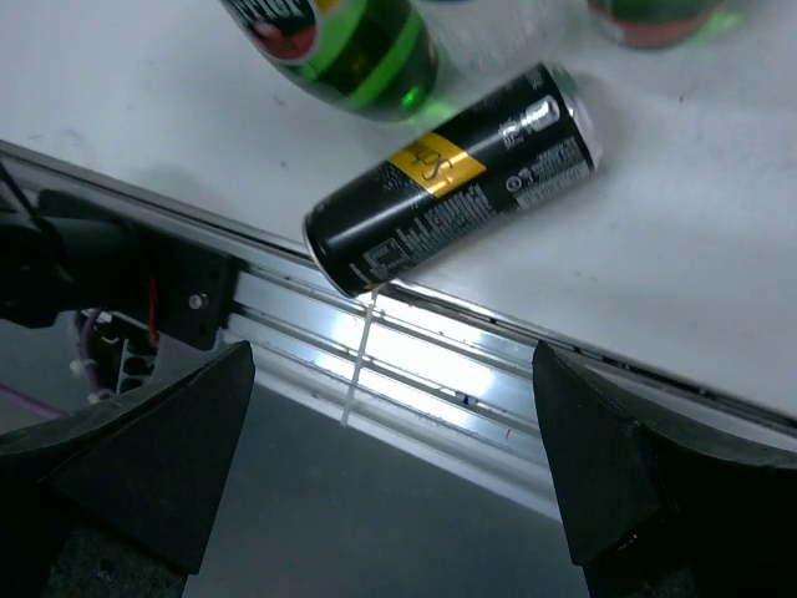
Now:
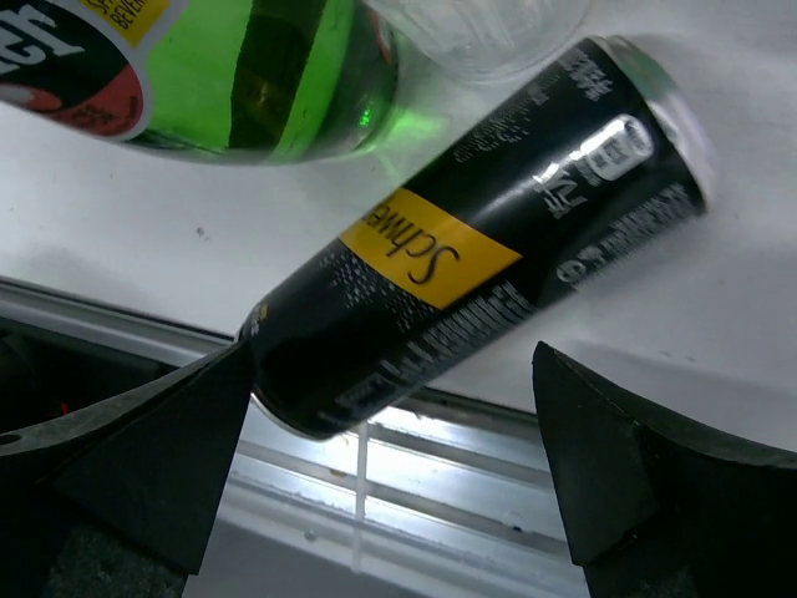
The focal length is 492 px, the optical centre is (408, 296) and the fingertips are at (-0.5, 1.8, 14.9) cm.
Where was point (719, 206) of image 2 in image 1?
[603, 171]
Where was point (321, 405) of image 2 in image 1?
[353, 258]
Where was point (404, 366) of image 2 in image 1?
[409, 235]
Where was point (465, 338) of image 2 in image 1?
[449, 221]
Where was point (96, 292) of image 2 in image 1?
[192, 199]
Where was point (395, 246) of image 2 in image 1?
[417, 158]
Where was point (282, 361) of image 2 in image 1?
[334, 226]
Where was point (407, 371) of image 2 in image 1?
[411, 240]
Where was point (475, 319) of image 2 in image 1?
[456, 208]
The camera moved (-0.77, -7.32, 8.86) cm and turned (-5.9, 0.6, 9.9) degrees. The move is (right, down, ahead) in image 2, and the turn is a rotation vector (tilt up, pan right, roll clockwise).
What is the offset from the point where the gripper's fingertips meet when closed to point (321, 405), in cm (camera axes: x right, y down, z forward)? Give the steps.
Same point in image 1: (353, 258)
Lens distortion: small
Corrected for the turn = (353, 258) rotated by (5.9, -0.6, -9.9) degrees = (337, 217)
Disparity in y = 217 − 405 = -188 px
Pixels from centre = 217 − 296 = -79 px
Depth = (focal length × move down − pixels from centre × move ahead) ÷ disparity = (492 × (-7.32) − (-79) × 8.86) ÷ (-188) = (-3601.44 − (-699.94)) ÷ (-188) = -2901.5 ÷ (-188) = 15.4 cm
Right of the camera = (x − centre x) × depth ÷ focal length = (321 − 408) × 15.4 ÷ 492 = -2.7 cm
Down from the camera = (y − centre y) × depth ÷ focal length = (405 − 296) × 15.4 ÷ 492 = 3.4 cm
Offset = (right, down, depth) − fingertips = (-2.7, 3.4, 15.4) − (-0.5, 1.8, 14.9) = (-2.2, 1.6, 0.5) cm
Would the fingertips close on that exact spot? maybe
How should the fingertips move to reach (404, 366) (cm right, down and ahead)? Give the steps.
Same point in image 1: (409, 235)
Lens distortion: small
Corrected for the turn = (409, 235) rotated by (5.9, -0.6, -9.9) degrees = (389, 184)
Disparity in y = 184 − 366 = -182 px
Pixels from centre = 184 − 296 = -112 px
Depth = (focal length × move down − pixels from centre × move ahead) ÷ disparity = (492 × (-7.32) − (-112) × 8.86) ÷ (-182) = (-3601.44 − (-992.32)) ÷ (-182) = -2609.12 ÷ (-182) = 14.3 cm
Right of the camera = (x − centre x) × depth ÷ focal length = (404 − 408) × 14.3 ÷ 492 = -0.1 cm
Down from the camera = (y − centre y) × depth ÷ focal length = (366 − 296) × 14.3 ÷ 492 = 2.0 cm
Offset = (right, down, depth) − fingertips = (-0.1, 2.0, 14.3) − (-0.5, 1.8, 14.9) = (0.4, 0.2, -0.6) cm
Would the fingertips close on that exact spot? yes
